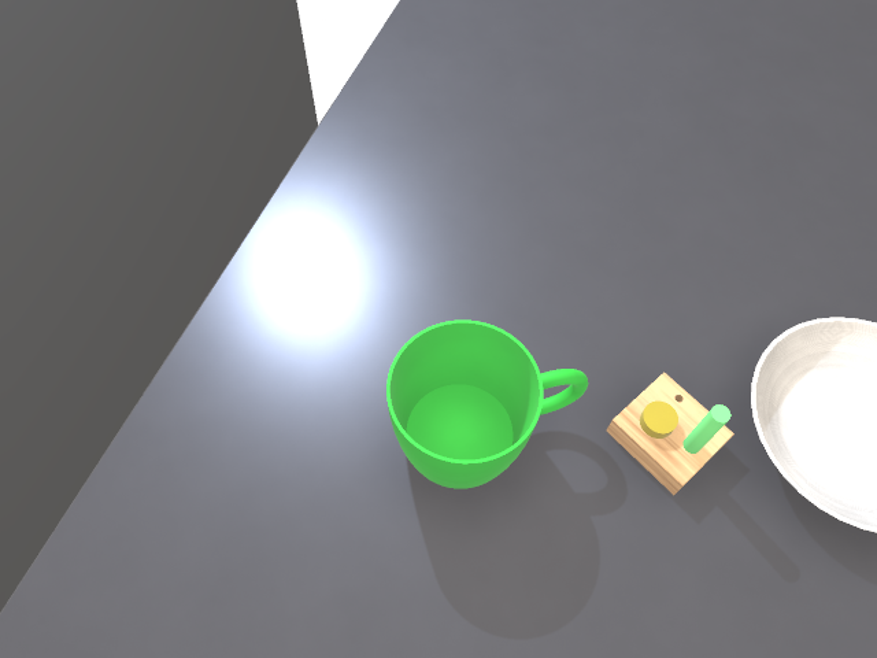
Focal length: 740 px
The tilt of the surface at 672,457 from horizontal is 0 deg.
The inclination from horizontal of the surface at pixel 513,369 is 85 deg.
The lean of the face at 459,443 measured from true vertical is 90 deg.
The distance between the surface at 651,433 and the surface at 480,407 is 11.6 centimeters.
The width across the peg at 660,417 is 2.3 centimeters.
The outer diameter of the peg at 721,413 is 1.2 centimeters.
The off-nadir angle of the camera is 29 deg.
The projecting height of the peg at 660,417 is 0.9 centimeters.
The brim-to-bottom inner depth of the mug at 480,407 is 7.4 centimeters.
